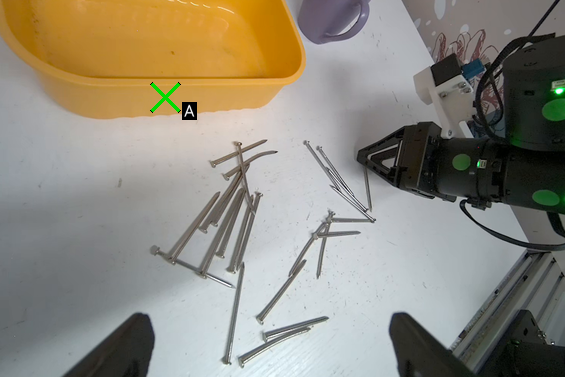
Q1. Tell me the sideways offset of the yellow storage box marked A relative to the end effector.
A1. left: 8.8 centimeters

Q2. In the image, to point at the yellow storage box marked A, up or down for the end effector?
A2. up

